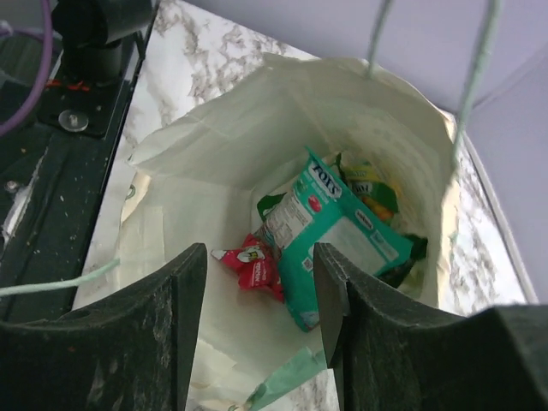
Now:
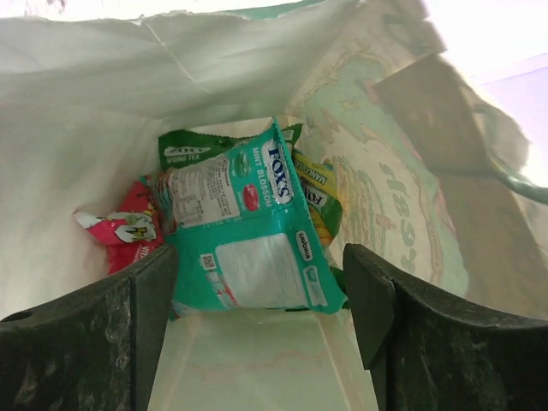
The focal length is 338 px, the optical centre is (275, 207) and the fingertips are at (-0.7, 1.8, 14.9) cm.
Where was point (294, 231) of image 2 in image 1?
[352, 212]
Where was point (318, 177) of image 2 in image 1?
[359, 173]
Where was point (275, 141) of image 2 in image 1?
[314, 161]
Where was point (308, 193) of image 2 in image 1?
[358, 187]
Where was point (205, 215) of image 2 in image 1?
[293, 231]
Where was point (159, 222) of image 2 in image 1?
[270, 253]
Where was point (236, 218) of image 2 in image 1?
[312, 222]
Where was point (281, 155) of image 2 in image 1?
[322, 168]
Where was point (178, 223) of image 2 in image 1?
[281, 248]
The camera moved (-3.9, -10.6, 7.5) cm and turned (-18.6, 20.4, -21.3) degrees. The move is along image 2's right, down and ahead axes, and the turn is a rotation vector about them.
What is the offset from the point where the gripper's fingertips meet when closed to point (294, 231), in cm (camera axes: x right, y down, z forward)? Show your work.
Match in image 1: (352, 212)
Lens distortion: small
With the camera's turn undone = (352, 212) rotated by (18.6, -20.4, 21.3) degrees = (246, 107)
Disparity in y = 107 - 231 = -124 px
Pixels from centre = 107 - 207 = -100 px
Depth = (focal length * move down - pixels from centre * move ahead) / disparity = (338 * (-10.6) - (-100) * 7.5) / (-124) = (-3582.8 - (-750)) / (-124) = -2832.8 / (-124) = 22.8 cm
Right of the camera = (x - centre x) * depth / focal length = (294 - 275) * 22.8 / 338 = 1.3 cm
Down from the camera = (y - centre y) * depth / focal length = (231 - 207) * 22.8 / 338 = 1.6 cm
Offset = (right, down, depth) - fingertips = (1.3, 1.6, 22.8) - (-0.7, 1.8, 14.9) = (2.0, -0.2, 7.9) cm
Is that point where the fingertips would close? no
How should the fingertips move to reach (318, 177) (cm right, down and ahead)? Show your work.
Match in image 1: (359, 173)
Lens distortion: small
With the camera's turn undone = (359, 173) rotated by (18.6, -20.4, 21.3) degrees = (268, 72)
Disparity in y = 72 - 177 = -105 px
Pixels from centre = 72 - 207 = -135 px
Depth = (focal length * move down - pixels from centre * move ahead) / disparity = (338 * (-10.6) - (-135) * 7.5) / (-105) = (-3582.8 - (-1012.5)) / (-105) = -2570.3 / (-105) = 24.5 cm
Right of the camera = (x - centre x) * depth / focal length = (318 - 275) * 24.5 / 338 = 3.1 cm
Down from the camera = (y - centre y) * depth / focal length = (177 - 207) * 24.5 / 338 = -2.2 cm
Offset = (right, down, depth) - fingertips = (3.1, -2.2, 24.5) - (-0.7, 1.8, 14.9) = (3.8, -4.0, 9.6) cm
Is that point where the fingertips would close? no
